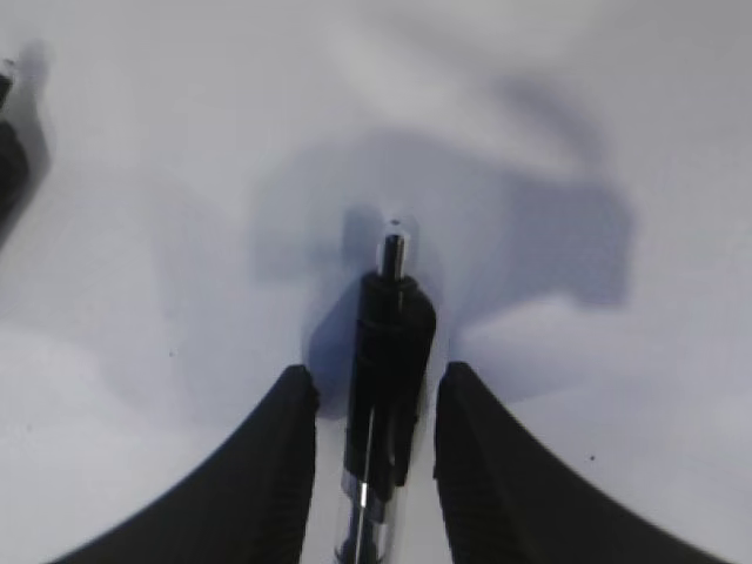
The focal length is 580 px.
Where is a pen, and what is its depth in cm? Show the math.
Location: (395, 329)
Opposite edges: (351, 391), (418, 398)
Apparent size = sqrt((418 - 351)**2 + (398 - 391)**2) = 67 px
True size ~ 1.4 cm
Depth = focal length * true size / apparent size = 580 * 1.4 / 67 = 12.1 cm
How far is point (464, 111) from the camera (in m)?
0.109
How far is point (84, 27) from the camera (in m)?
0.105
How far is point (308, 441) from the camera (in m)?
0.102
